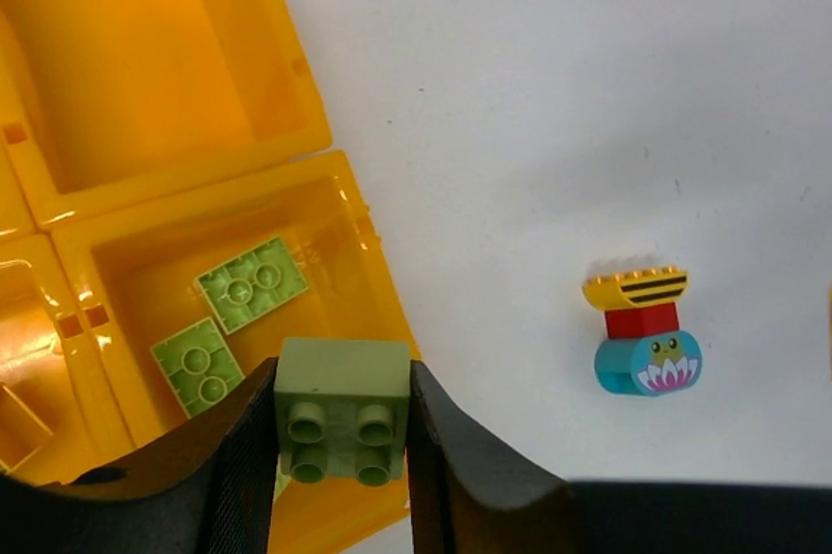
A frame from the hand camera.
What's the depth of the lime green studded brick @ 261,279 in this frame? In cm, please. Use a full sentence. The distance between the lens and the lime green studded brick @ 261,279 is 28.4 cm.
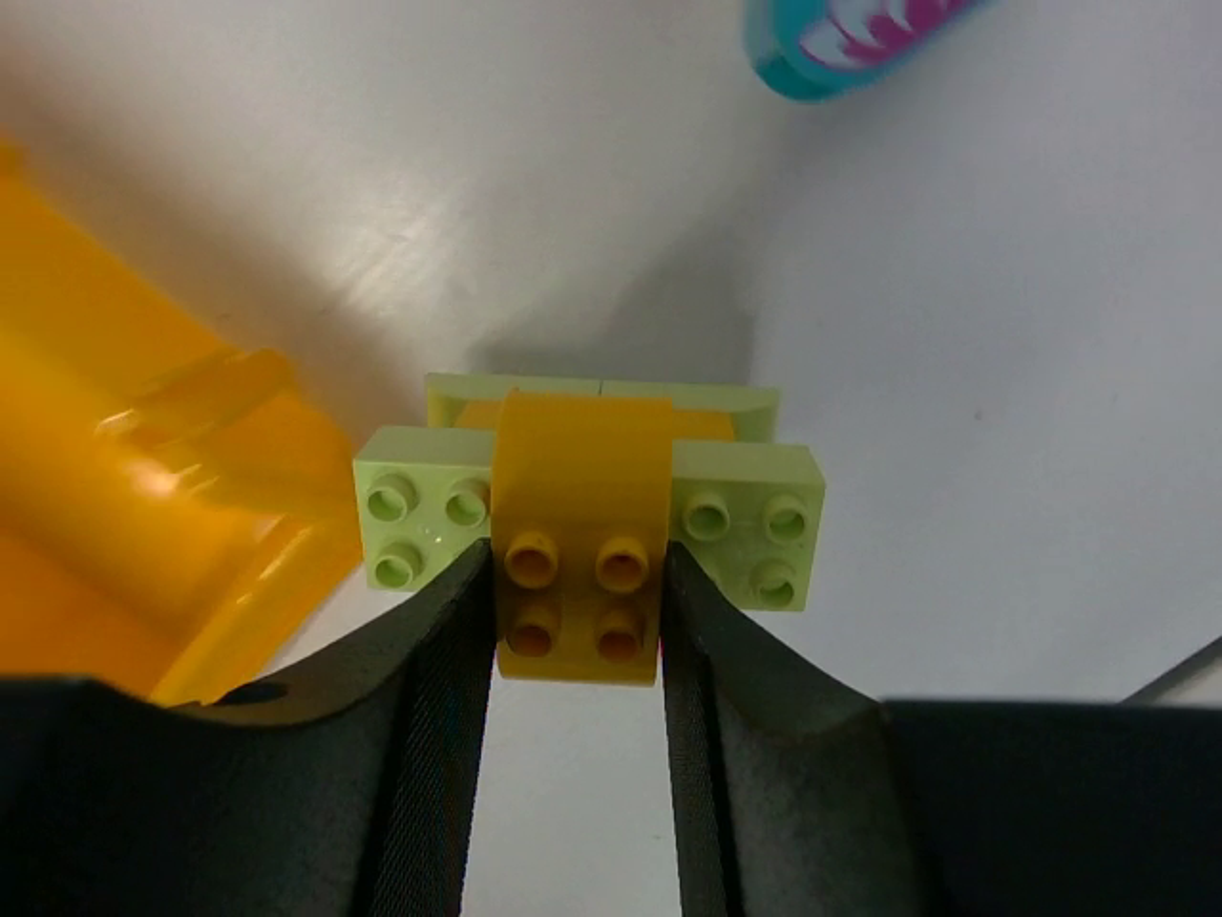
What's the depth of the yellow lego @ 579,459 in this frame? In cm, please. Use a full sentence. The distance between the lens and the yellow lego @ 579,459 is 13.1 cm.
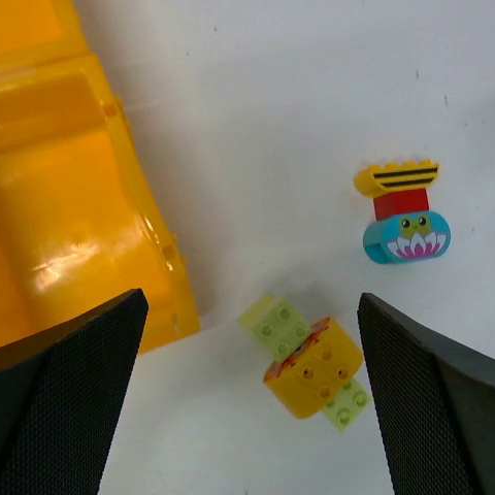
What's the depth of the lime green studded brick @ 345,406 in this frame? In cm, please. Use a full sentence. The distance between the lens and the lime green studded brick @ 345,406 is 26.9 cm.
